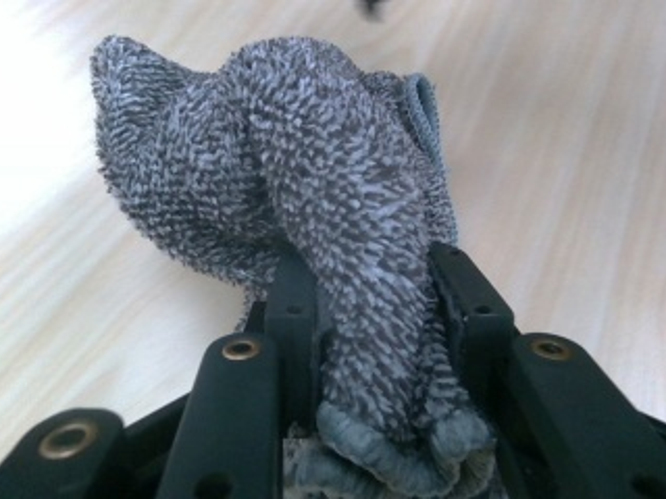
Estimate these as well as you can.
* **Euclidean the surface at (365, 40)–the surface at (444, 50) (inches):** 1.7
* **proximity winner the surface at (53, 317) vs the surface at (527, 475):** surface at (527, 475)
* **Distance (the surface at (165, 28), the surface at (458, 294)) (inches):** 9.1
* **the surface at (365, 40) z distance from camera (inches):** 9.8
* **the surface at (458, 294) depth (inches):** 3.1
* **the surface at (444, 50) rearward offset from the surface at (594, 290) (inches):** 2.4
